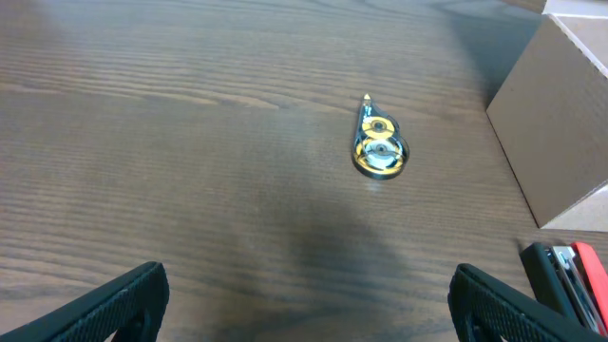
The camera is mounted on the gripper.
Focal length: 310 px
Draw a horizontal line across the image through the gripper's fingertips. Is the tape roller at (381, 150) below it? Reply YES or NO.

NO

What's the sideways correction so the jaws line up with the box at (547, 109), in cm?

Right 17.9cm

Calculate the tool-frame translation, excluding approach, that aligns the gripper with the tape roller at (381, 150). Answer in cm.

Right 6.3cm and down 2.6cm

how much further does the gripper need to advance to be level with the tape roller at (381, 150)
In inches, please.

About 6.7in

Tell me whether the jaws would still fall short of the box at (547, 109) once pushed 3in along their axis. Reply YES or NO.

YES

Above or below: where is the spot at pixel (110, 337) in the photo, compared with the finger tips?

Below

